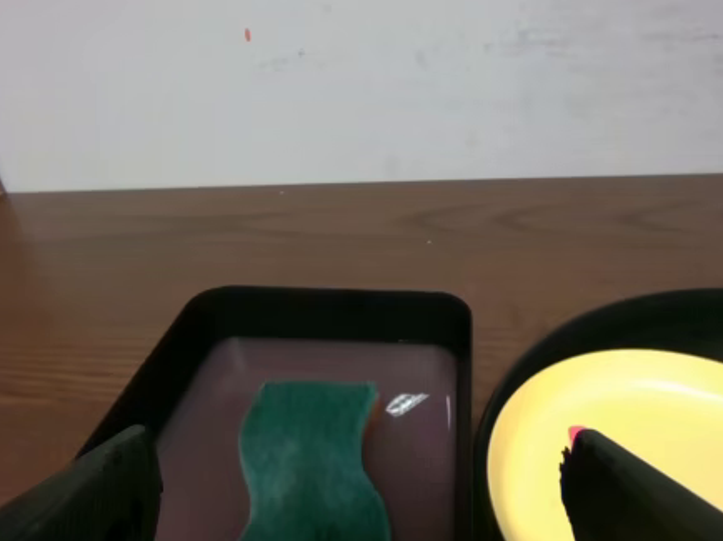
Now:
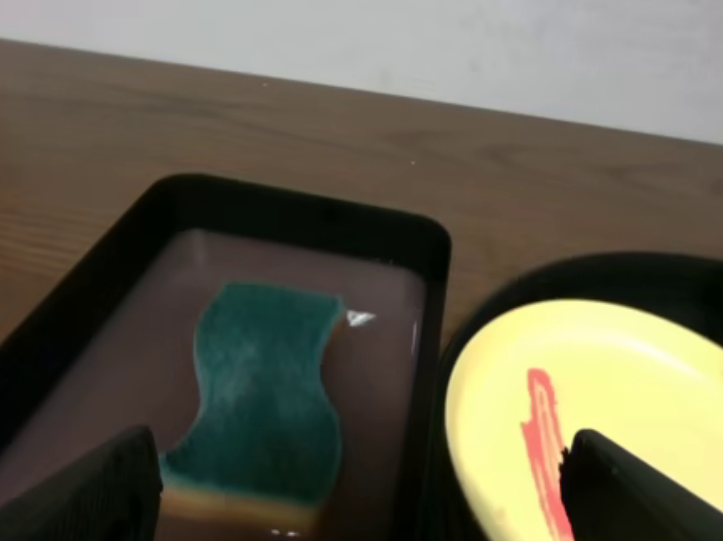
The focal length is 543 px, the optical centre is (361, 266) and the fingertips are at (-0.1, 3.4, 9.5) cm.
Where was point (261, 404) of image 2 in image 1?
[307, 499]
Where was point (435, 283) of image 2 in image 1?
[463, 356]
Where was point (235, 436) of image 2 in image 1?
[286, 534]
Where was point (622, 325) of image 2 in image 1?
[655, 369]
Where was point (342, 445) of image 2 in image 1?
[390, 531]
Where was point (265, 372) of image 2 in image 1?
[308, 465]
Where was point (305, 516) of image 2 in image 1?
out of view
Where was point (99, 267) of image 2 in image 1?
[146, 387]
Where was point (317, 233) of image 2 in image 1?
[344, 325]
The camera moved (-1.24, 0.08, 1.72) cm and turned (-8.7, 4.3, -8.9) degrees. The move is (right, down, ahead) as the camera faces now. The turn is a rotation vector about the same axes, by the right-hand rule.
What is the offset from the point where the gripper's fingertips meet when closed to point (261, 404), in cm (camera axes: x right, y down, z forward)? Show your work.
Same point in image 1: (307, 499)
Lens distortion: small
Corrected for the turn = (307, 499) rotated by (8.7, -4.3, 8.9) degrees = (241, 396)
Disparity in x = 241 − 261 = -20 px
Pixels from centre = 241 − 361 = -120 px
Depth = (focal length × move right − pixels from centre × move ahead) ÷ disparity = (543 × (-1.24) − (-120) × 1.72) ÷ (-20) = (-673.32 − (-206.4)) ÷ (-20) = -466.92 ÷ (-20) = 23.3 cm
Right of the camera = (x − centre x) × depth ÷ focal length = (261 − 361) × 23.3 ÷ 543 = -4.3 cm
Down from the camera = (y − centre y) × depth ÷ focal length = (404 − 266) × 23.3 ÷ 543 = 5.9 cm
Offset = (right, down, depth) − fingertips = (-4.3, 5.9, 23.3) − (-0.1, 3.4, 9.5) = (-4.2, 2.5, 13.8) cm
Between the fingers? no
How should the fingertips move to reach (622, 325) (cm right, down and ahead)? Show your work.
Same point in image 1: (655, 369)
Lens distortion: small
Corrected for the turn = (655, 369) rotated by (8.7, -4.3, 8.9) degrees = (587, 322)
Disparity in x = 587 − 622 = -35 px
Pixels from centre = 587 − 361 = 226 px
Depth = (focal length × move right − pixels from centre × move ahead) ÷ disparity = (543 × (-1.24) − 226 × 1.72) ÷ (-35) = (-673.32 − 388.72) ÷ (-35) = -1062.04 ÷ (-35) = 30.3 cm
Right of the camera = (x − centre x) × depth ÷ focal length = (622 − 361) × 30.3 ÷ 543 = 14.6 cm
Down from the camera = (y − centre y) × depth ÷ focal length = (325 − 266) × 30.3 ÷ 543 = 3.3 cm
Offset = (right, down, depth) − fingertips = (14.6, 3.3, 30.3) − (-0.1, 3.4, 9.5) = (14.7, -0.1, 20.8) cm
Between the fingers? no
